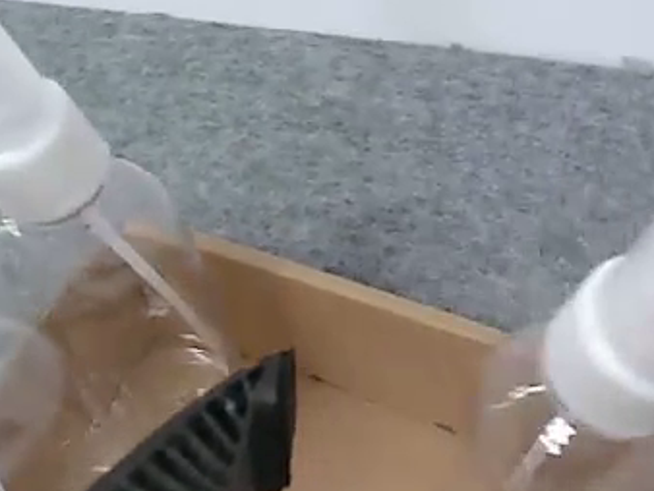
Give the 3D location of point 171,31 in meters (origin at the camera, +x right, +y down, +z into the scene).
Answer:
(-0.067, -0.093, 0.382)

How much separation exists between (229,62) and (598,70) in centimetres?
15.2

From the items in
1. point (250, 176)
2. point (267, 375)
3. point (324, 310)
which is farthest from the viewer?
point (250, 176)

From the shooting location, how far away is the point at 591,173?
0.30 m

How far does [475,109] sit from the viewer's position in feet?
1.10

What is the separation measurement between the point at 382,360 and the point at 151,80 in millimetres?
185

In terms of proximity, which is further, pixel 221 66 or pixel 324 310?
pixel 221 66

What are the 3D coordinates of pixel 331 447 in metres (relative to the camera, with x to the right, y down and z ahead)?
(0.002, 0.059, 0.256)

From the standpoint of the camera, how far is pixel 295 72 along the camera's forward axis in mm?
361

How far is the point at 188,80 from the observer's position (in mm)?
368

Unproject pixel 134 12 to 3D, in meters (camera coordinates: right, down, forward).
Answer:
(-0.085, -0.104, 0.393)

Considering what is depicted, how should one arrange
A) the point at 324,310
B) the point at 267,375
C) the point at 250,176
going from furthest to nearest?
the point at 250,176 → the point at 324,310 → the point at 267,375

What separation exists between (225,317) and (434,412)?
6.8 centimetres

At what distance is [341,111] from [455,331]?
0.15 m

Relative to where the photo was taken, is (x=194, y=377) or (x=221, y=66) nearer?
(x=194, y=377)

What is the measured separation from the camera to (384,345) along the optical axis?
23.8 centimetres

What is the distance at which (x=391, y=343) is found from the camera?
0.23 m

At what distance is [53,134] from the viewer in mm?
173

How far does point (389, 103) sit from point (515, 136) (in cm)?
5.3

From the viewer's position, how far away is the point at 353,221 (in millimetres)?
314

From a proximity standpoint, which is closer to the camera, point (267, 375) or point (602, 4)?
point (267, 375)

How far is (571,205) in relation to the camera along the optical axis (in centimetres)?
29.8

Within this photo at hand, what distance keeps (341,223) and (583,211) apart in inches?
3.37
